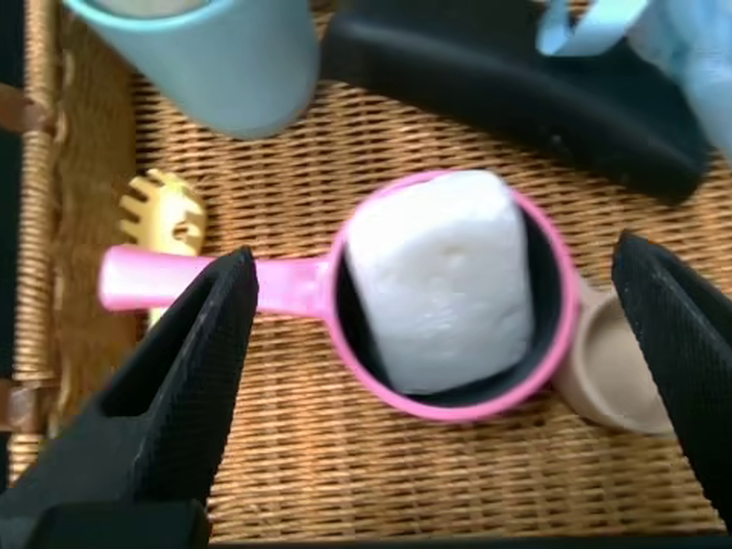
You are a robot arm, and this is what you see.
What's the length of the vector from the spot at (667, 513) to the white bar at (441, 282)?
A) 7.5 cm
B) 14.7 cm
B)
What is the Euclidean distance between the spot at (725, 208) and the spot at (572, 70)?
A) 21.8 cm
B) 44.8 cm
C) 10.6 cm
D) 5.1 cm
C)
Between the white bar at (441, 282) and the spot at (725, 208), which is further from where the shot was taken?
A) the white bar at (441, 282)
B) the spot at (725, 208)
B)
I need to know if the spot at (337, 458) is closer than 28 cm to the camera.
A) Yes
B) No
A)
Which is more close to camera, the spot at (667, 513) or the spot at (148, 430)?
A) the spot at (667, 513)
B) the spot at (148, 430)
B)
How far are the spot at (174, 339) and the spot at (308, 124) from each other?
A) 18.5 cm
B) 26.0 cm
A)
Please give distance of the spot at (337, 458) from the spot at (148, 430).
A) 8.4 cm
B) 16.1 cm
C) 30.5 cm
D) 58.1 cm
B)
